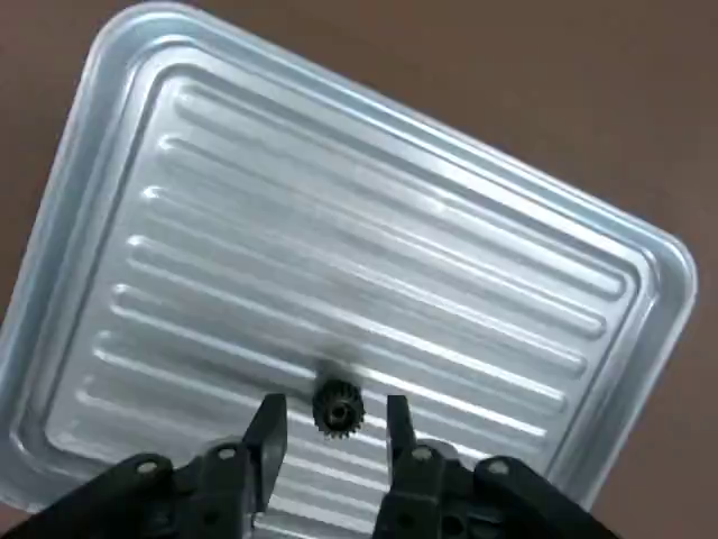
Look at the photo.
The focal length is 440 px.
In which direction and by how much should the end effector translate sideways to align with the tray located at (255, 224) in centimeters? Tell me briefly.
Just about 3.3 cm to the left.
Estimate the straight-line distance from the gripper tips to the small dark toothed gear located at (338, 404). Use centimeters. Tell me briefly.
The gap is 2.1 cm.
